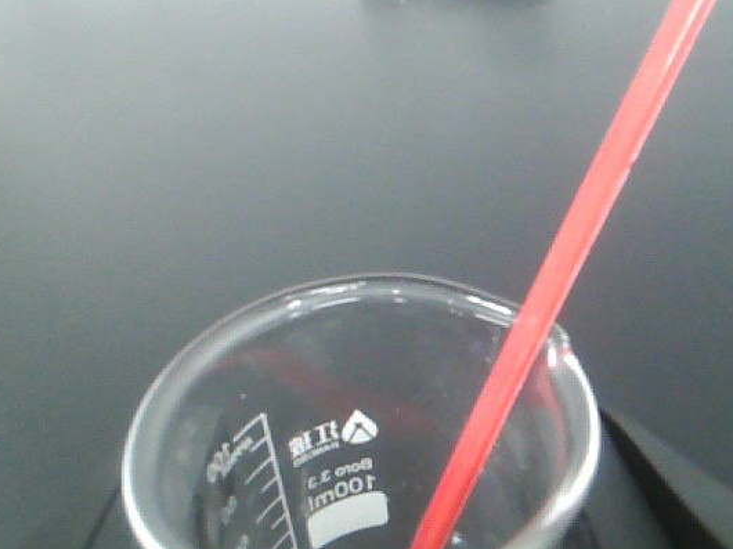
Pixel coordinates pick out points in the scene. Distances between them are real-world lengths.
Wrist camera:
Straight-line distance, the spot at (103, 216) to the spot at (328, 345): 252 millimeters.
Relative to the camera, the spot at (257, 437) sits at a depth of 108 millimeters.
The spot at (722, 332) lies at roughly 204 millimeters from the camera.
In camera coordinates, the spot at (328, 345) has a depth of 112 millimeters.
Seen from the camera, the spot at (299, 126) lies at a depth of 389 millimeters.
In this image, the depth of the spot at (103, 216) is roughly 331 millimeters.
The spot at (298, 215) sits 304 millimeters from the camera.
